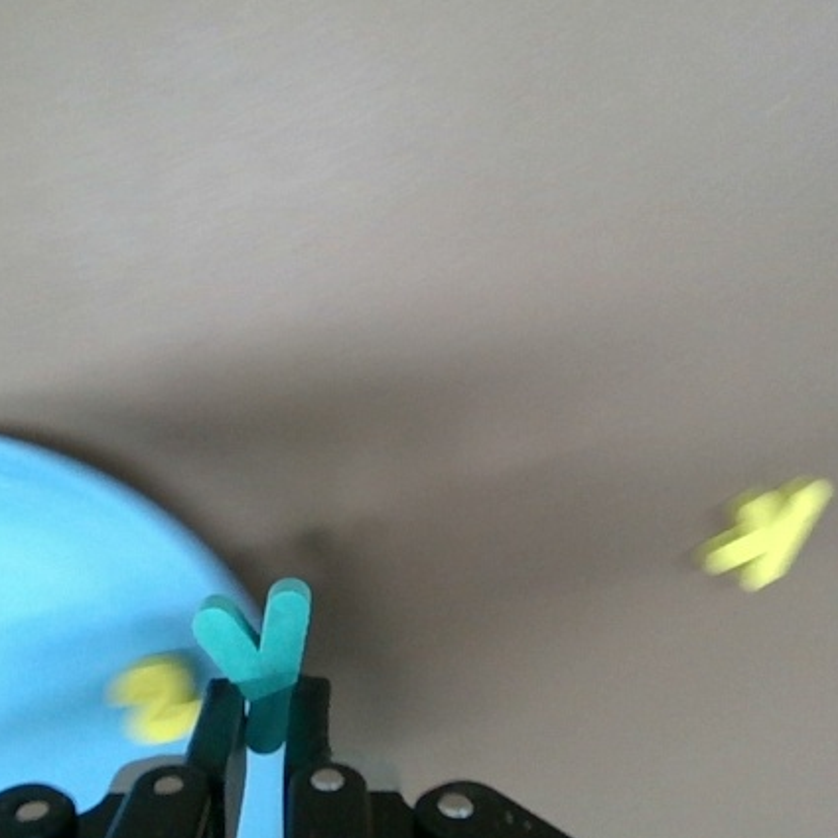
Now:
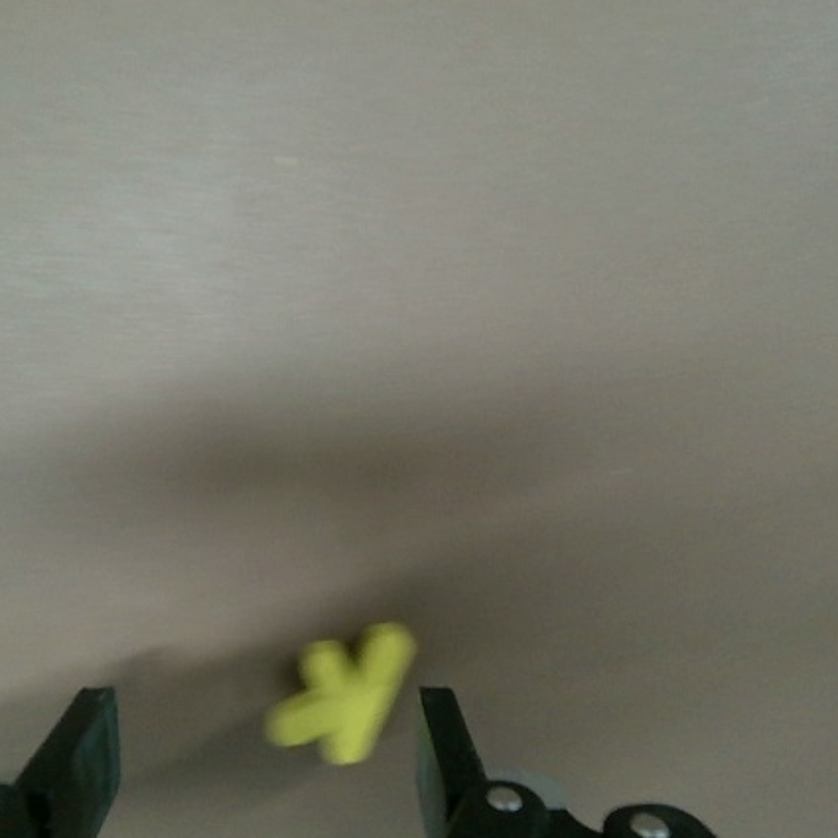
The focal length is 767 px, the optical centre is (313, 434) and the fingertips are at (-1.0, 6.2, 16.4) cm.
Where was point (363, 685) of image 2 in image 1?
[787, 520]
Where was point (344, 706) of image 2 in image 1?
[769, 537]
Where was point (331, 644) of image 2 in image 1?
[766, 491]
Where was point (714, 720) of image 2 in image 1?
out of view
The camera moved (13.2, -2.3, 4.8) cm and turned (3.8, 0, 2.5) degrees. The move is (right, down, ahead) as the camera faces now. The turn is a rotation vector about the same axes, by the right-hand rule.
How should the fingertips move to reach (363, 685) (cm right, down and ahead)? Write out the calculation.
In image 1: (787, 520)
Lens distortion: small
Corrected for the turn = (787, 520) rotated by (-3.8, 0, -2.5) degrees = (796, 551)
Shift in x = 796 - 363 = 433 px
Pixels from centre = 796 - 313 = 483 px
Depth = (focal length * move right - pixels from centre * move ahead) / shift = (767 * 13.2 - 483 * 4.8) / 433 = (10124.4 - 2318.4) / 433 = 7806 / 433 = 18.0 cm
Right of the camera = (x - centre x) * depth / focal length = (363 - 313) * 18.0 / 767 = 1.2 cm
Down from the camera = (y - centre y) * depth / focal length = (685 - 434) * 18.0 / 767 = 5.9 cm
Offset = (right, down, depth) - fingertips = (1.2, 5.9, 18.0) - (-1.0, 6.2, 16.4) = (2.2, -0.3, 1.6) cm
Would closing now pinch that exact spot? no
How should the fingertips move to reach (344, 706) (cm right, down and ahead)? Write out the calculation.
In image 1: (769, 537)
Lens distortion: small
Corrected for the turn = (769, 537) rotated by (-3.8, 0, -2.5) degrees = (779, 569)
Shift in x = 779 - 344 = 435 px
Pixels from centre = 779 - 313 = 466 px
Depth = (focal length * move right - pixels from centre * move ahead) / shift = (767 * 13.2 - 466 * 4.8) / 435 = (10124.4 - 2236.8) / 435 = 7887.6 / 435 = 18.1 cm
Right of the camera = (x - centre x) * depth / focal length = (344 - 313) * 18.1 / 767 = 0.7 cm
Down from the camera = (y - centre y) * depth / focal length = (706 - 434) * 18.1 / 767 = 6.4 cm
Offset = (right, down, depth) - fingertips = (0.7, 6.4, 18.1) - (-1.0, 6.2, 16.4) = (1.7, 0.2, 1.7) cm
Would closing now pinch that exact spot? no
